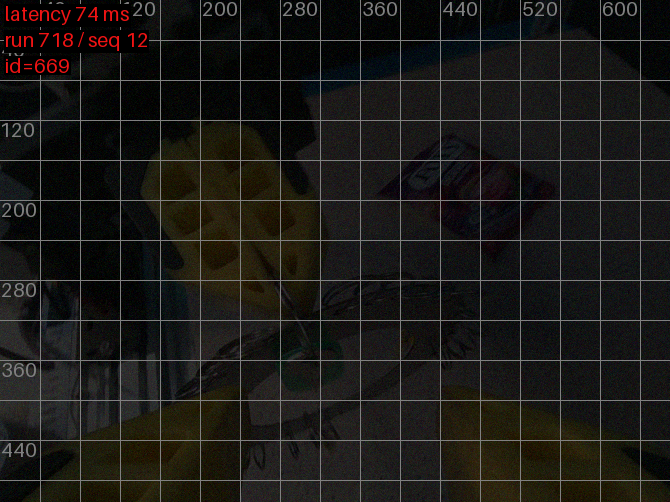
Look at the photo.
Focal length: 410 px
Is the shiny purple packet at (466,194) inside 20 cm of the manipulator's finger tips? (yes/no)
no
